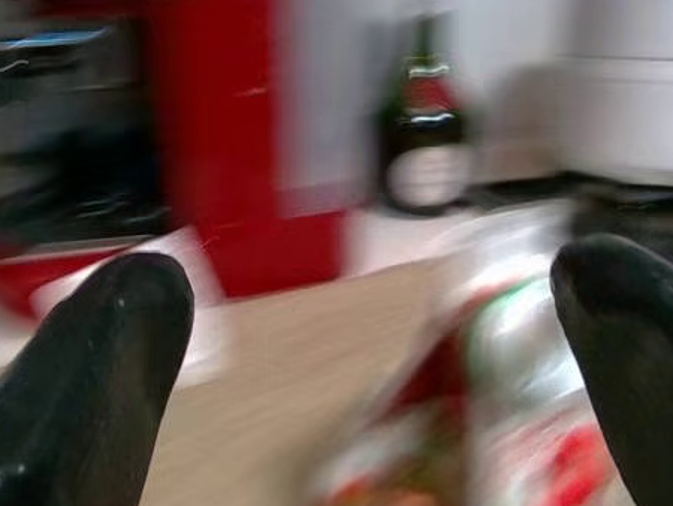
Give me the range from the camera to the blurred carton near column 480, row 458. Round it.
16 cm.

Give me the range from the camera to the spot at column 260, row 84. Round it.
37 cm.

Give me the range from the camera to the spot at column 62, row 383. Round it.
6 cm.

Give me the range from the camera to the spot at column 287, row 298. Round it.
39 cm.

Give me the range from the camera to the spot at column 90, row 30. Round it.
37 cm.

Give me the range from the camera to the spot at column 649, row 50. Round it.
46 cm.

